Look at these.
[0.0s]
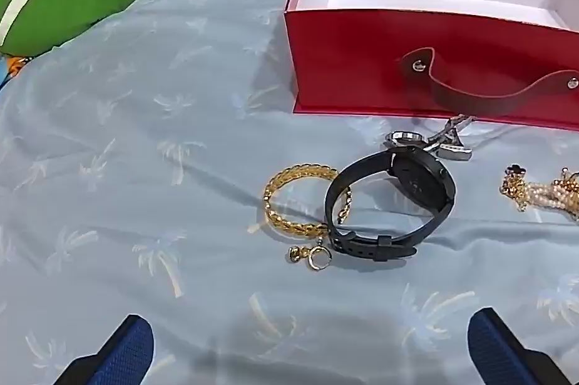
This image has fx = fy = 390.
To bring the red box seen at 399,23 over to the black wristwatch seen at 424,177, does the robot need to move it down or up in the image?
down
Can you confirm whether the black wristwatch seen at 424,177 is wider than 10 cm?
no
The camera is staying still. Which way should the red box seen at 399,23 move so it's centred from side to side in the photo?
left
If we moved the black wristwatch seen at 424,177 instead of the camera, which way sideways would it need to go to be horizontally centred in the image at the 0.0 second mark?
left
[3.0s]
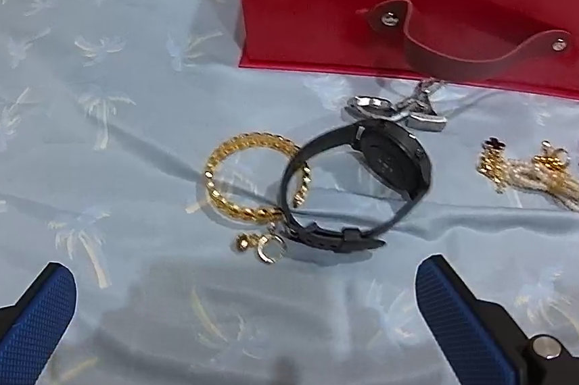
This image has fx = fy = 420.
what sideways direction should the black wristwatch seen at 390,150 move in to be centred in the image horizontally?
left
